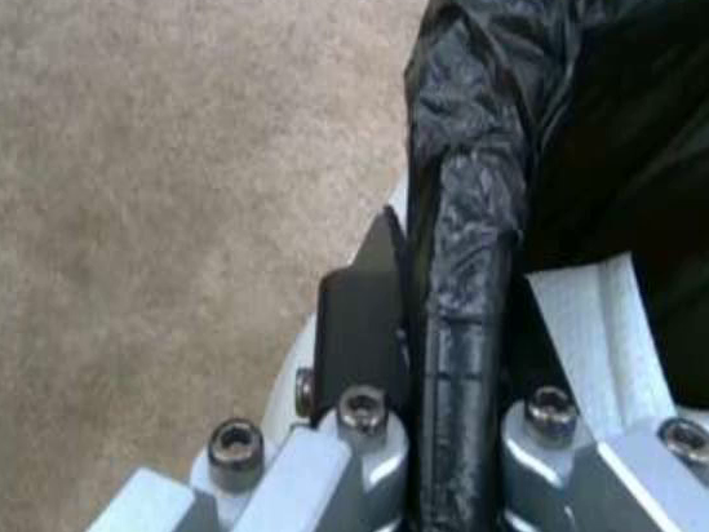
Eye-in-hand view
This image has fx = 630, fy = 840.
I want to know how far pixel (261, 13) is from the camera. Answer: 540 millimeters
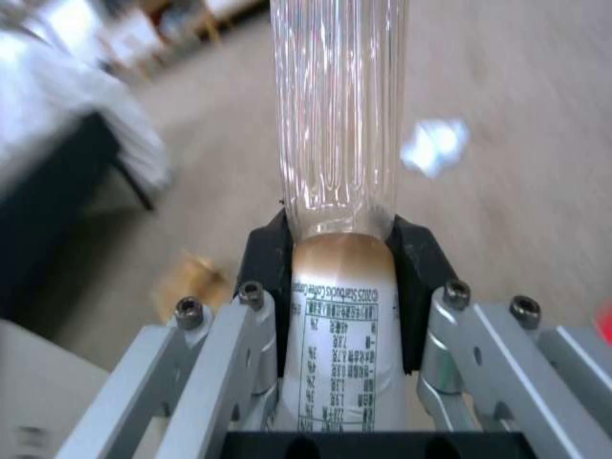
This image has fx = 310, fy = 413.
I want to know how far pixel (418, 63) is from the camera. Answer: 990 millimeters
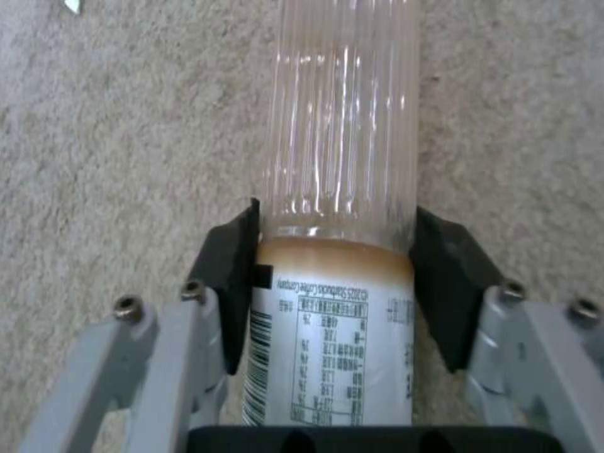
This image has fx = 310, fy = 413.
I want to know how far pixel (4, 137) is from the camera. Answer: 169 millimeters
